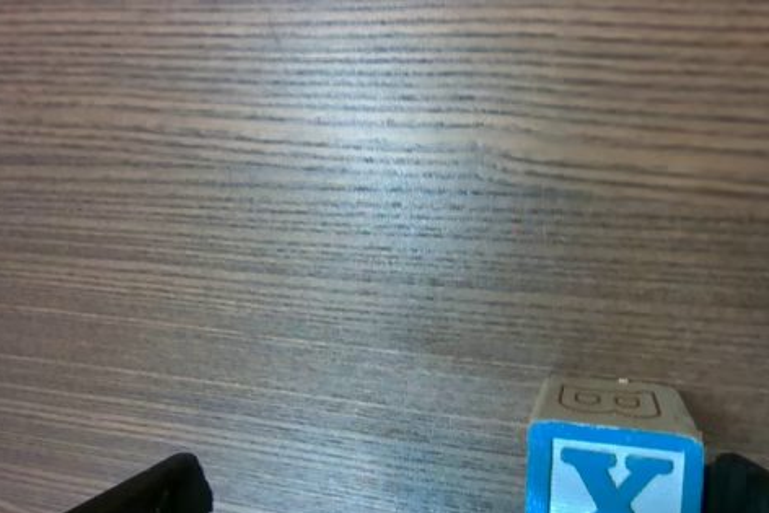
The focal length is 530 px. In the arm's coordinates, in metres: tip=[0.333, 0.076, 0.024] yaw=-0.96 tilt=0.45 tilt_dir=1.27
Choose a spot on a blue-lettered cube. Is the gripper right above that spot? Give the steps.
Blue-lettered cube: at (616, 453)
Spot straight below the gripper: (496, 421)
Offset right in the image ≈ 0.027 m
Offset up in the image ≈ 0.008 m (measured in the arm's xy plane; from this camera angle, the point appears below the landing spot)
Image right, in the arm's axes = (cos(yaw), sin(yaw)) = (cos(-0.96), sin(-0.96)) = (0.574, -0.819)
Image up, in the arm's axes = (-sin(yaw), cos(yaw)) = (0.819, 0.574)
Move = offset right · image right + offset up · image up = 0.027 · (0.574, -0.819) + 0.008 · (0.819, 0.574) = (0.022, -0.018) m
Goal = tip + move = (0.333, 0.076) + (0.022, -0.018) = (0.355, 0.058) m
Length of the move = √(0.022² + (-0.018)²) = 0.028 m
Lined up (within 0.02 m)? 0.028 ≥ 0.02, so no
